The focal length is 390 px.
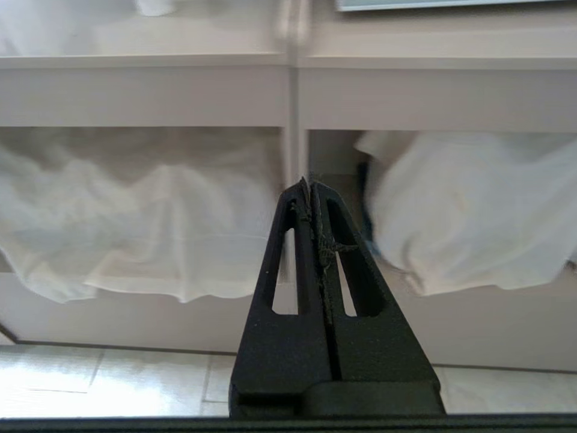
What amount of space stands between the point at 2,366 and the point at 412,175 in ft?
4.019

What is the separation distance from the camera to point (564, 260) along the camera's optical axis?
783mm

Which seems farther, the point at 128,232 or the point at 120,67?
the point at 128,232

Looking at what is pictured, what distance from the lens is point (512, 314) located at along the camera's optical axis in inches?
33.61

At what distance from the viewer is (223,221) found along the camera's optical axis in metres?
0.788

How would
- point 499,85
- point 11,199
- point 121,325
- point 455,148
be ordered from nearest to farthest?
point 499,85
point 455,148
point 11,199
point 121,325

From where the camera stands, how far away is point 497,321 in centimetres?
88.0

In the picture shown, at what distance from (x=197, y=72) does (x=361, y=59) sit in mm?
191

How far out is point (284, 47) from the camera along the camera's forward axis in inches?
17.20

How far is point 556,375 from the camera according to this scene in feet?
3.499

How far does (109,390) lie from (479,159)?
1065 millimetres

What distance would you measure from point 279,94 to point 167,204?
1.235ft

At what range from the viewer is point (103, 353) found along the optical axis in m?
1.119

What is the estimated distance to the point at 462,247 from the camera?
0.775 m

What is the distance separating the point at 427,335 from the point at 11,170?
997 millimetres

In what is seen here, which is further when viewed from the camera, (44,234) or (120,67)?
(44,234)

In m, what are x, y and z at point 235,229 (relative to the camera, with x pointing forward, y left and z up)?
(0.798, 0.107, -0.026)

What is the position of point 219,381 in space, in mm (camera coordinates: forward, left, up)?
(1067, 190, -449)

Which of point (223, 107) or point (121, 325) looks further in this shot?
point (121, 325)

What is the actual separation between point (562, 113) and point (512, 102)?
67 mm

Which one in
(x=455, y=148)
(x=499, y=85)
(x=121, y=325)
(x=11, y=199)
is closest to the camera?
(x=499, y=85)

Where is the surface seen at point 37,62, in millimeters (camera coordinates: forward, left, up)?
(464, 302, 186)

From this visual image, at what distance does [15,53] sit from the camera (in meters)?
0.465
